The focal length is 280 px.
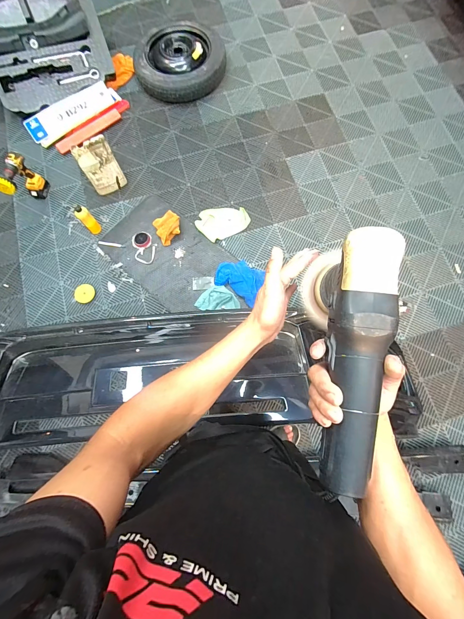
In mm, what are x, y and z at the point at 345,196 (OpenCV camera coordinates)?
(627, -624, 1555)

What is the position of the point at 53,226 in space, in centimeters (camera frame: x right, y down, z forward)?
(-96.5, -45.1, 152.7)

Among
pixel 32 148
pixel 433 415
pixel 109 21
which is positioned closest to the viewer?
pixel 433 415

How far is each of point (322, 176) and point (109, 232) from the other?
1.21 meters

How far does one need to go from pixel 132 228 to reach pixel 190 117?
79.5 centimetres

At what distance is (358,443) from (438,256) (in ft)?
5.09

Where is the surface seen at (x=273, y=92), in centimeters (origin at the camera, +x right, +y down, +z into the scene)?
(25.7, -133.4, 173.7)

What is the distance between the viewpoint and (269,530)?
23.3 cm

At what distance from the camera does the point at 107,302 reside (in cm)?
143.7

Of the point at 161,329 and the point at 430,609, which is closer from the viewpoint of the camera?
the point at 430,609

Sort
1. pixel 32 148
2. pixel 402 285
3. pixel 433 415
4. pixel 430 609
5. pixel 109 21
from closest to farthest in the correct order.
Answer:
pixel 430 609, pixel 433 415, pixel 402 285, pixel 32 148, pixel 109 21

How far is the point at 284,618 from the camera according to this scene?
165 millimetres

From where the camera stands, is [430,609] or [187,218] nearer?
[430,609]

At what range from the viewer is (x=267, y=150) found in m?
1.65

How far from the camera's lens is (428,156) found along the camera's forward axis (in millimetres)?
1594

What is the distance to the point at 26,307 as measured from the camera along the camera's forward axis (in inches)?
57.51

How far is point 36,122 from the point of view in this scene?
1.57 m

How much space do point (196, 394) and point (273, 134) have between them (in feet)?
5.76

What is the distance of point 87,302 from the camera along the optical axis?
1.43 m

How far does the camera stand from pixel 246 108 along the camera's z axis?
1.70 m

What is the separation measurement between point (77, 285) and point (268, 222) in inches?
41.42

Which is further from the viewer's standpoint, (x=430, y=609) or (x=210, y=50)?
(x=210, y=50)

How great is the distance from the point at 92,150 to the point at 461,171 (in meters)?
1.97
